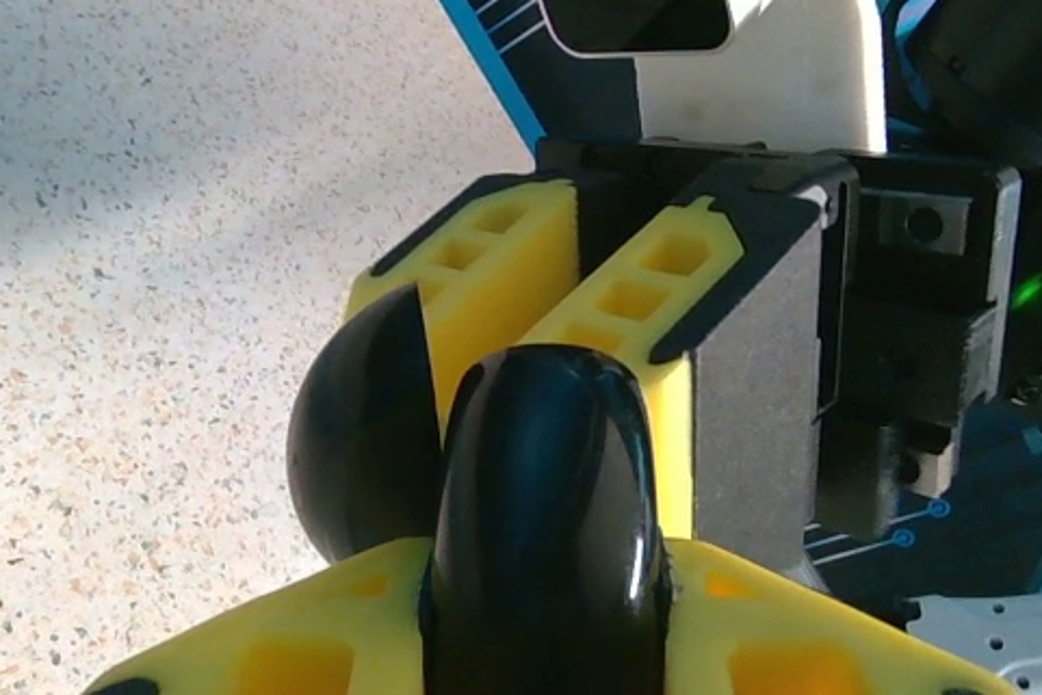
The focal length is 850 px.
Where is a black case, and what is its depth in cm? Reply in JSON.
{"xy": [546, 596], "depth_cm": 6.5}
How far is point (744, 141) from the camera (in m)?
0.169
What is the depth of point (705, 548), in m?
0.084
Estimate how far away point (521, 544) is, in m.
0.067
